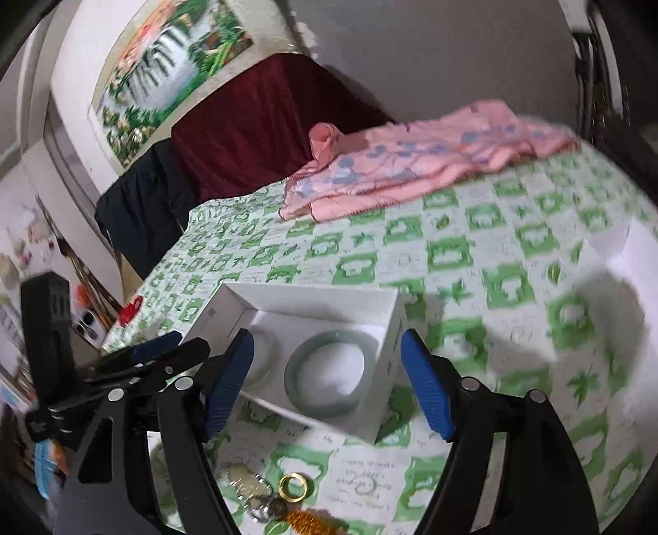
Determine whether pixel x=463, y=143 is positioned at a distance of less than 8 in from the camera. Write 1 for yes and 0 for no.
0

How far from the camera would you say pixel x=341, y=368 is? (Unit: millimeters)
179 mm

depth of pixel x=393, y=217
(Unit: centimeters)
28.9 cm

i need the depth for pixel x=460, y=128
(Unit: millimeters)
413 mm

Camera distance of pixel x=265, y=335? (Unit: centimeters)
23.4 cm

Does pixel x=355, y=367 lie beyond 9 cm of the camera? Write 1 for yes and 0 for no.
1

